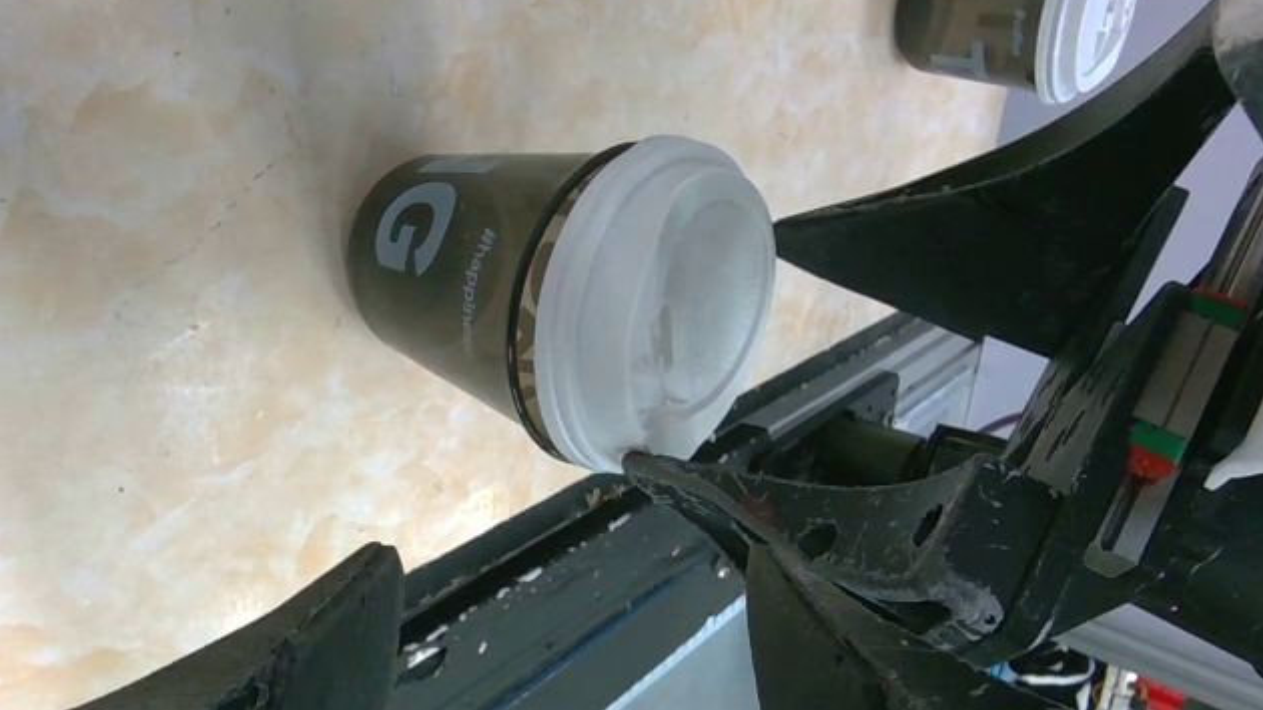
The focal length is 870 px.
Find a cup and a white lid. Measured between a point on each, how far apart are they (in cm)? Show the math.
Cup: pixel (560, 273), depth ≈ 20.2 cm
White lid: pixel (660, 273), depth ≈ 21.1 cm
Difference across the image ≈ 2.4 cm
Depth difference = 21.1 - 20.2 = 0.9 cm
Total distance = sqrt(difference across the image^2 + depth difference^2) = sqrt(2.4^2 + 0.9^2) = 2.6 cm
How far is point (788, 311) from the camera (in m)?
0.512
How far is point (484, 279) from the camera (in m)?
0.218
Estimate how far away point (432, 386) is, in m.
0.322
